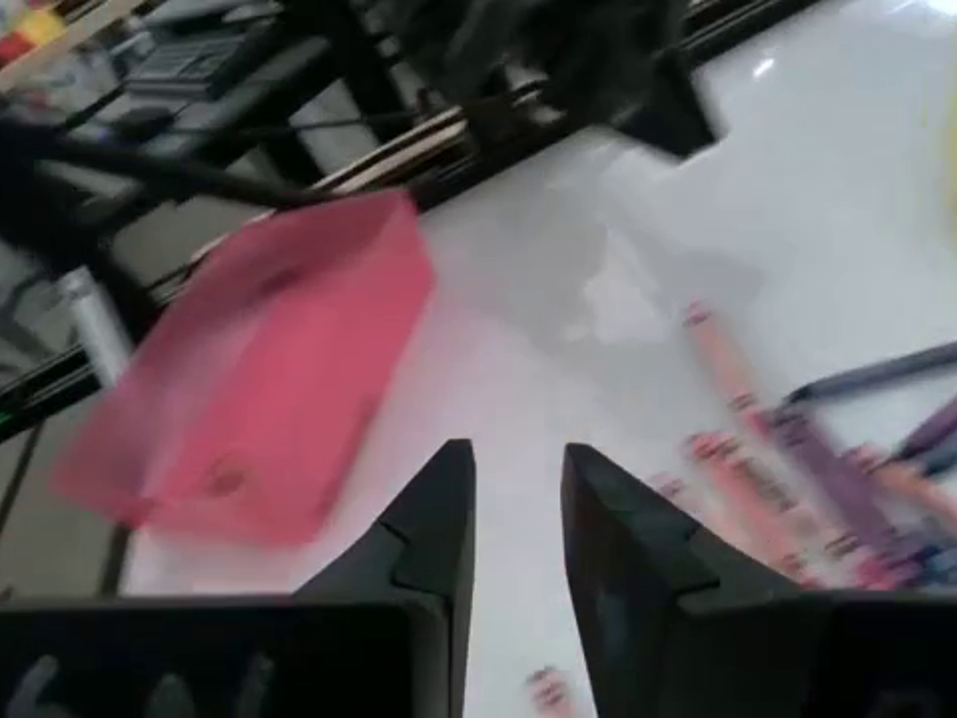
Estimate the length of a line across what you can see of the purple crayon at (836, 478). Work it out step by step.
True span ≈ 8.6 cm
Opposite edges: (781, 411), (916, 574)
Apparent span = √((916 − 781)² + (574 − 411)²) = 212 px
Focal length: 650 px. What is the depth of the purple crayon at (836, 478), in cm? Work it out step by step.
Depth = focal length × true span ÷ apparent span = 650 × 8.6 ÷ 212 = 26.4 cm
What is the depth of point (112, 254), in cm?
53.4
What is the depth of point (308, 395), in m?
0.383
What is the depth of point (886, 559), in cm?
25.1
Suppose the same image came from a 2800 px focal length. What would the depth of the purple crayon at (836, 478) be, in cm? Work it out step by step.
Depth = focal length × true span ÷ apparent span = 2800 × 8.6 ÷ 212 = 113.6 cm
